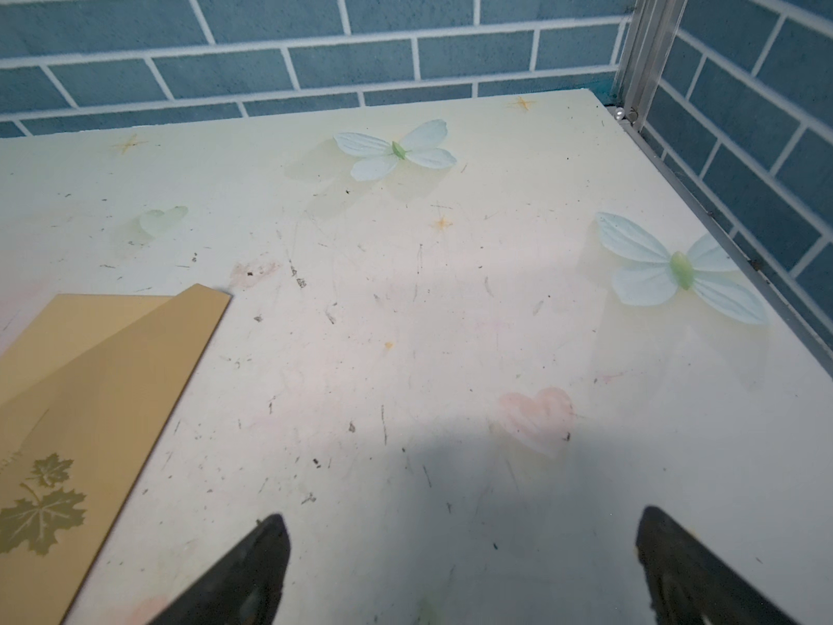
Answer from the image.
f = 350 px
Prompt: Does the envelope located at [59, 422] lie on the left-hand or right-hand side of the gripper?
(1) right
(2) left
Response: (2)

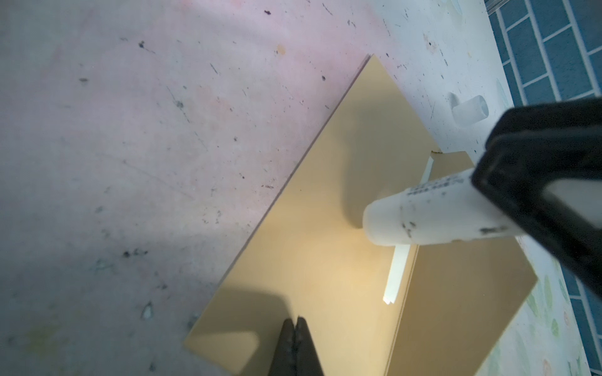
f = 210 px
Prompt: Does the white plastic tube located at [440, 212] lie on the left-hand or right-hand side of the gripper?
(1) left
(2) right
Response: (2)

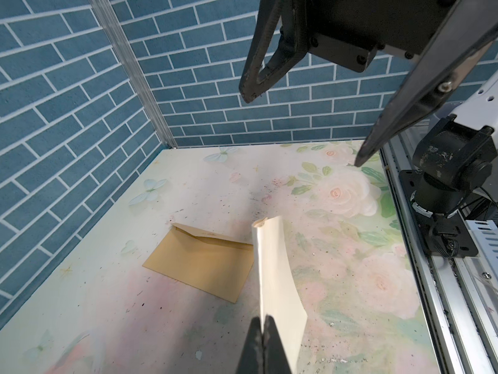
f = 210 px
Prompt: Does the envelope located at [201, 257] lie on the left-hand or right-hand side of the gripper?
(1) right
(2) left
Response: (2)

